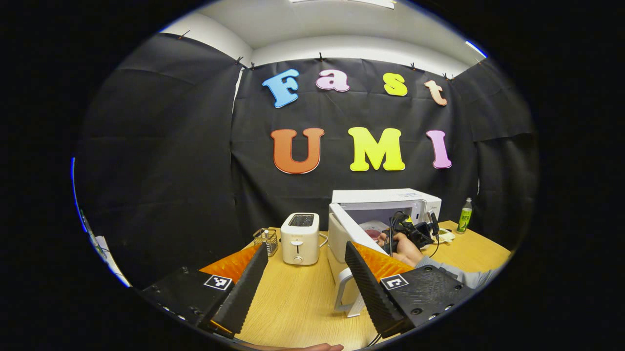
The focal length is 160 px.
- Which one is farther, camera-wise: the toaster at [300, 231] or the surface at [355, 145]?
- The surface at [355, 145].
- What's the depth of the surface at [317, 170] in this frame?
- Approx. 83.0 centimetres.
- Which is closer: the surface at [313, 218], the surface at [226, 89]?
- The surface at [313, 218].
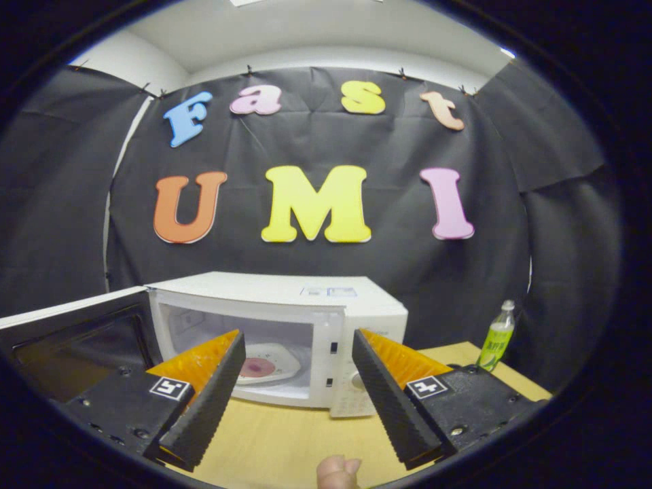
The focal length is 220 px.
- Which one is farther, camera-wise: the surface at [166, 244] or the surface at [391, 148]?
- The surface at [391, 148].
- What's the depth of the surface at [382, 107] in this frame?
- Approx. 73.3 centimetres.
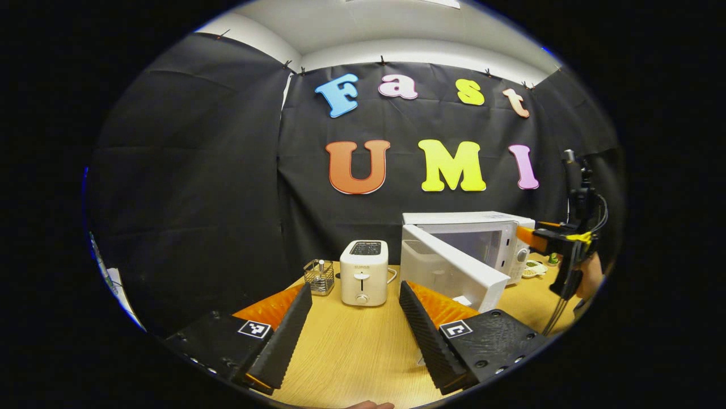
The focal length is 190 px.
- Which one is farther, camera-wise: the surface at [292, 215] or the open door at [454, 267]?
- The surface at [292, 215].
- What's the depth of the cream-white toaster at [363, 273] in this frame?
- Approx. 39.1 centimetres.
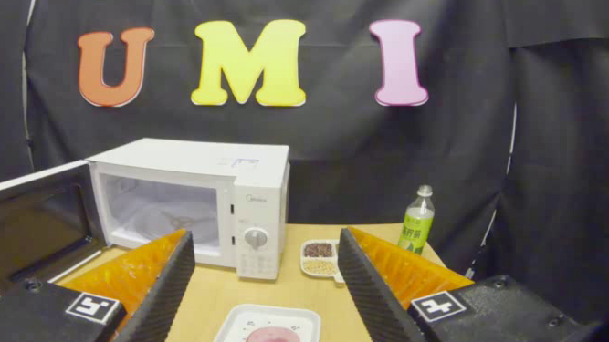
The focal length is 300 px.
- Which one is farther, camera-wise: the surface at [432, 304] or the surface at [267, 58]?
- The surface at [267, 58].
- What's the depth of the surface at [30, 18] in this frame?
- Approx. 58.0 centimetres.
